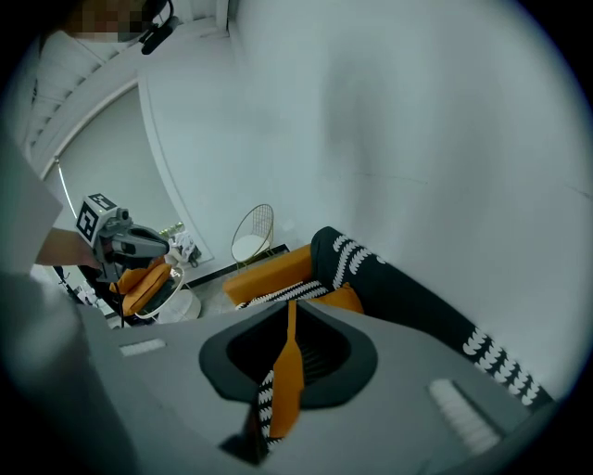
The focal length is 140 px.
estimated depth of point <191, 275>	171 centimeters
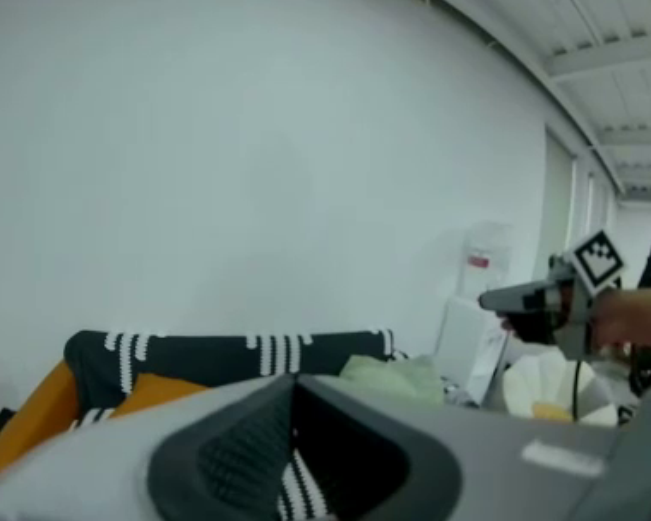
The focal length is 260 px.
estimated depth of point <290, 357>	127 centimeters
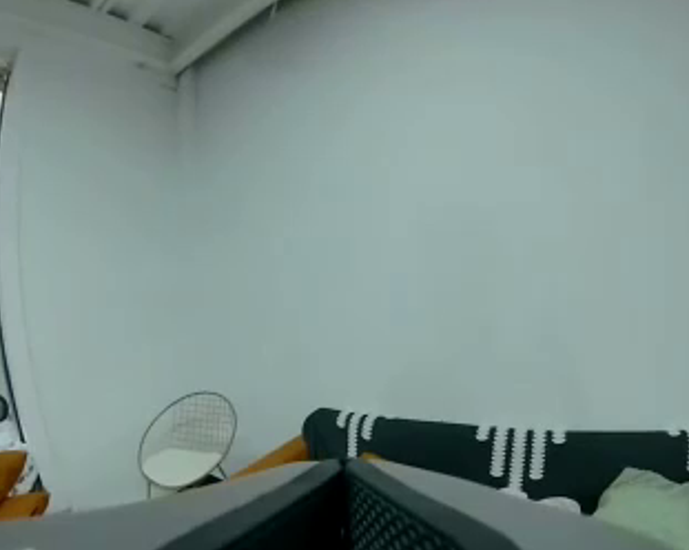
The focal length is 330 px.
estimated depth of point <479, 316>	124 centimeters
